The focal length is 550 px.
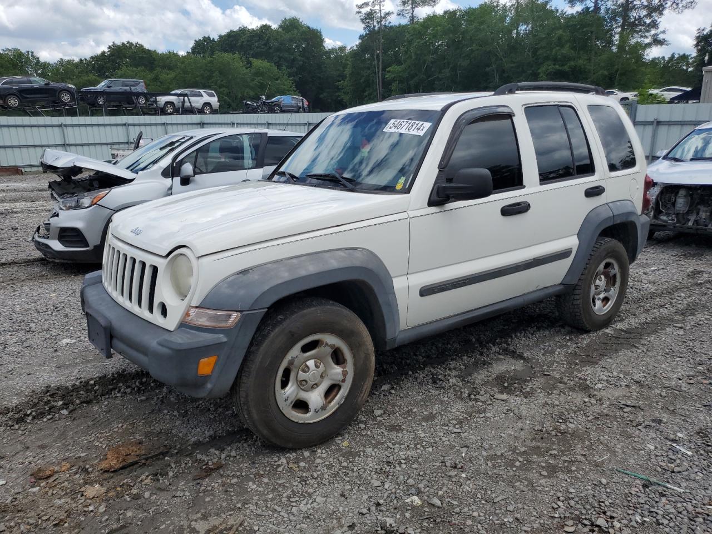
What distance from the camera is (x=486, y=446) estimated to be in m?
3.19

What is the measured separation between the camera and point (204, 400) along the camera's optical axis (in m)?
3.75

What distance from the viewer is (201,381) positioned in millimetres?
2711

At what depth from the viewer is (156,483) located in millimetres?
2879

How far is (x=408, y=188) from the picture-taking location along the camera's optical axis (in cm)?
343

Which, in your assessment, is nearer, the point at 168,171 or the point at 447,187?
the point at 447,187

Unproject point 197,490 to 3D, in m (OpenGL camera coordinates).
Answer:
(-0.82, -1.15, -2.83)

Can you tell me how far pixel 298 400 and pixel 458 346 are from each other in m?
1.94

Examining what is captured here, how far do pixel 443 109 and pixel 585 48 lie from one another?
182ft

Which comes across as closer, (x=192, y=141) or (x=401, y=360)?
(x=401, y=360)

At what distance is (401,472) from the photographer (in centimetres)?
296

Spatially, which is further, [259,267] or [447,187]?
[447,187]

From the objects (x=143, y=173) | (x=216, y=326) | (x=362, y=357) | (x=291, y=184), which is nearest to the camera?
(x=216, y=326)

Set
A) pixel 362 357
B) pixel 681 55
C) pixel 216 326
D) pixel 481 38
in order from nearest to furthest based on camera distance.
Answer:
pixel 216 326 → pixel 362 357 → pixel 481 38 → pixel 681 55

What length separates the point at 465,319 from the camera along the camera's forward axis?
381cm

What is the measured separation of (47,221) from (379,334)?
565 centimetres

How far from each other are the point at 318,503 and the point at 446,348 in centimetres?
214

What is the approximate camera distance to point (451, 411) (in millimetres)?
3588

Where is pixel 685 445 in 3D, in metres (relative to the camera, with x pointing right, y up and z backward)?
(1.90, -1.03, -3.17)

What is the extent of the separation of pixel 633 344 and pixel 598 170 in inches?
58.9

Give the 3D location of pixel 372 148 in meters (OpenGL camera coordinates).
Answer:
(0.12, 0.82, -3.79)

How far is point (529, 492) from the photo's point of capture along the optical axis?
2.79m

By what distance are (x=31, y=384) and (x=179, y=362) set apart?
2.06 meters
